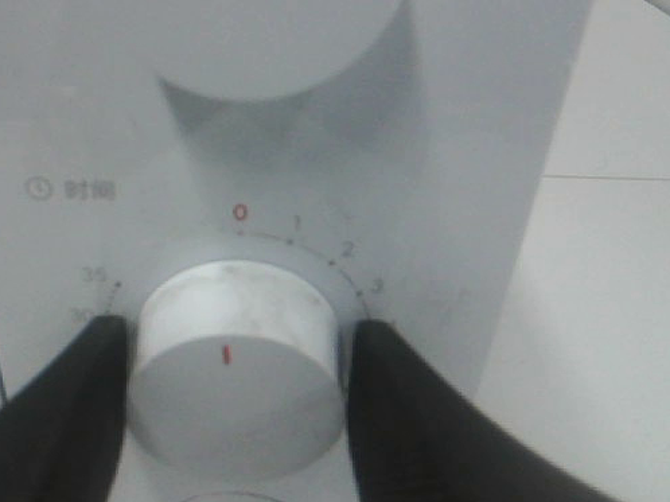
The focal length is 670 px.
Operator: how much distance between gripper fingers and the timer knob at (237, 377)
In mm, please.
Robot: 17
